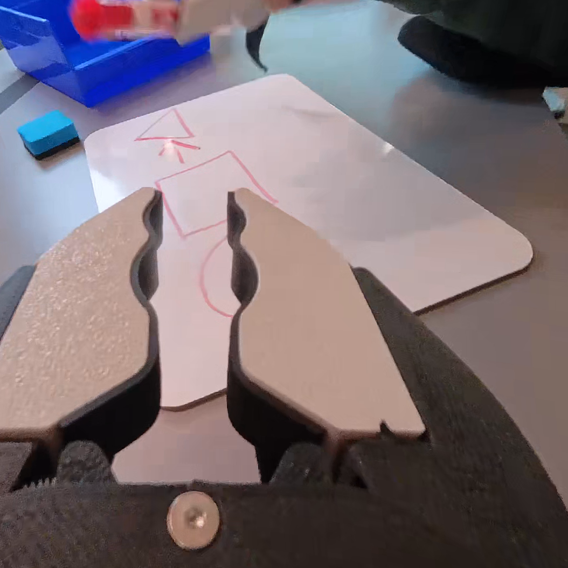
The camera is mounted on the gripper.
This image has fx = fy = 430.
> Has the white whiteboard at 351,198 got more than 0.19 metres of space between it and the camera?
Yes.
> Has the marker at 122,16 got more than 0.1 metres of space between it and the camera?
Yes.
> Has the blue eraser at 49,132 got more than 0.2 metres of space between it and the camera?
Yes.
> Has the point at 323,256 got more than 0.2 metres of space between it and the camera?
No.
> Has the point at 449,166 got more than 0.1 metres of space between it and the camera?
Yes.
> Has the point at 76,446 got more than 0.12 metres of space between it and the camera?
No.
